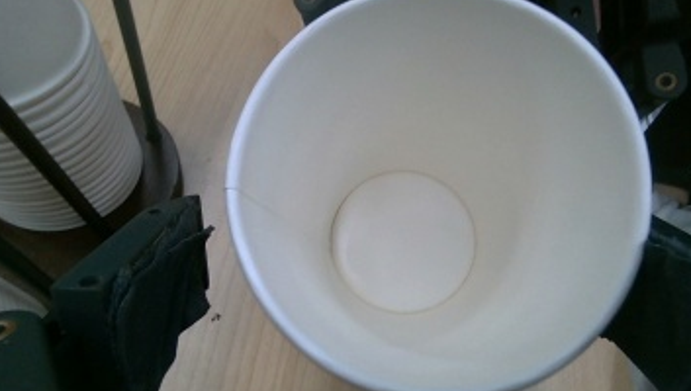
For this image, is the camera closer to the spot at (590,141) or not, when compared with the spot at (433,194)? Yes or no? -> Yes
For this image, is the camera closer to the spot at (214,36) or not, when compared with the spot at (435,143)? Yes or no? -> No
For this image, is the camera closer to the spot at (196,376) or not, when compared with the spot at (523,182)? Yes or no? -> No
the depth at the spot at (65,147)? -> ~16 cm
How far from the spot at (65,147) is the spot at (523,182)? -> ~17 cm
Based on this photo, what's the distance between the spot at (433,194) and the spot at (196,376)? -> ~15 cm
